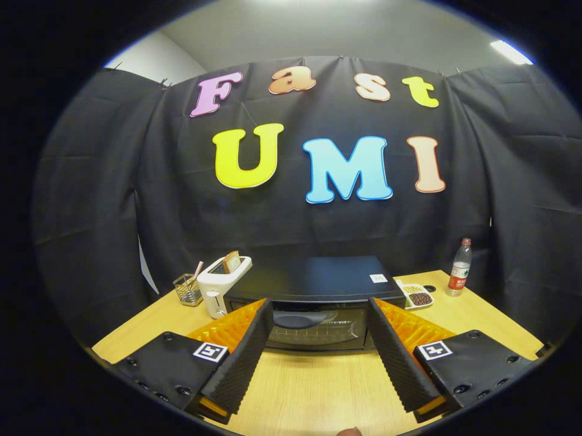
Input: Determine the distance from the black toaster oven seen at [317, 284] to the white pop-up toaster seen at [222, 281]. Tell me briefly.
Output: 0.22 meters or so.
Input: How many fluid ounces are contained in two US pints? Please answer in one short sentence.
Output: Two US pints contain 32 US fluid ounces.
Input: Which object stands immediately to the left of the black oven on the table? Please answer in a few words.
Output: A white toaster
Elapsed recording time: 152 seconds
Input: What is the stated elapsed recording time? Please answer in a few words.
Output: 152 seconds
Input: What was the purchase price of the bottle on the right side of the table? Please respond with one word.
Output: Unknown
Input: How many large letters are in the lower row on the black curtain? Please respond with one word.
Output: Three
